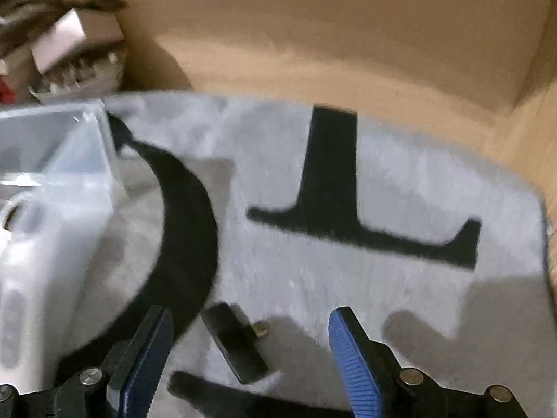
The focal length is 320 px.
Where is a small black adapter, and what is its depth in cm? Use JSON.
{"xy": [233, 347], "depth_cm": 14.6}
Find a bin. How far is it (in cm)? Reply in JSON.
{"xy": [86, 139], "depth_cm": 16.2}
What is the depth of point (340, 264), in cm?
17.8
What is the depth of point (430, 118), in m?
0.277
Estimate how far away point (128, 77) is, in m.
0.308
